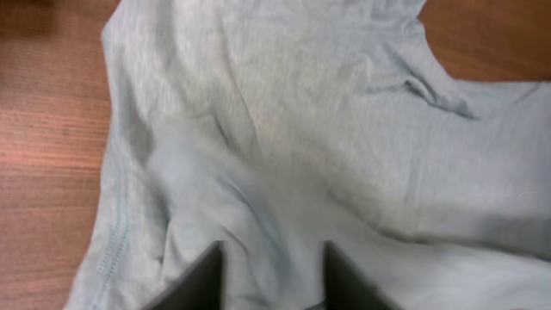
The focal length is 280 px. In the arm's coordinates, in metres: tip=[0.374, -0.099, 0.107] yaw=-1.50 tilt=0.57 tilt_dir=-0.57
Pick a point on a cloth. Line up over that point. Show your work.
Cloth: at (301, 137)
Where the gripper would land: (216, 200)
Offset right in the picture ≈ 0.070 m
Offset up in the picture ≈ 0.048 m
Picture right, in the arm's axes = (cos(yaw), sin(yaw)) = (cos(-1.50), sin(-1.50)) = (0.071, -0.997)
Picture up, in the arm's axes = (-sin(yaw), cos(yaw)) = (0.997, 0.071)
Move = offset right × picture right + offset up × picture up = 0.070 × (0.071, -0.997) + 0.048 × (0.997, 0.071) = (0.053, -0.066) m
Goal = tip + move = (0.374, -0.099) + (0.053, -0.066) = (0.427, -0.165) m
Length of the move = √(0.053² + (-0.066)²) = 0.085 m
Lined up already (within 0.02 m)? 0.085 ≥ 0.02, so no
